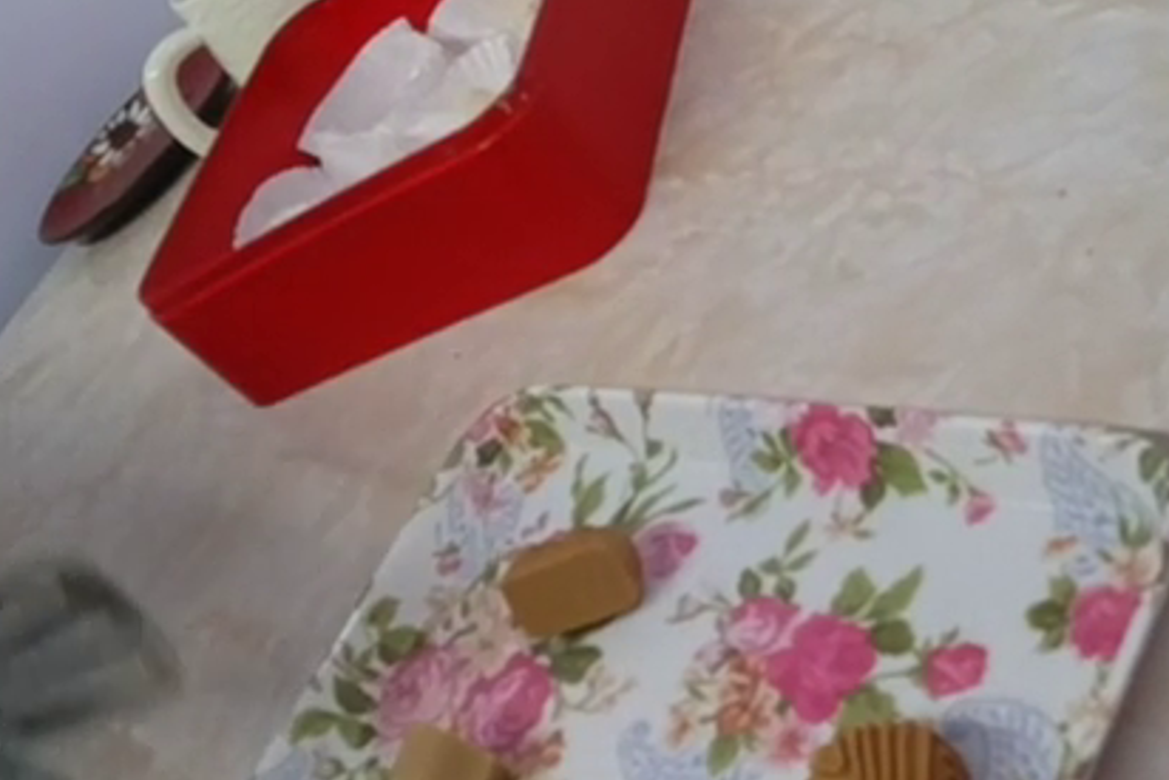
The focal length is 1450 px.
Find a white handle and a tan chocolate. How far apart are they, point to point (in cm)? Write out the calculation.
White handle: pixel (183, 123), depth ≈ 65.5 cm
Tan chocolate: pixel (574, 580), depth ≈ 32.8 cm
Difference across the image ≈ 30.1 cm
Depth difference = 65.5 − 32.8 = 32.7 cm
Total distance = √(difference across the image² + depth difference²) = √(30.1² + 32.7²) = 44.4 cm
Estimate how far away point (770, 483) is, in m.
0.331
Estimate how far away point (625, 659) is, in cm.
32.6
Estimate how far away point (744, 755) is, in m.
0.289
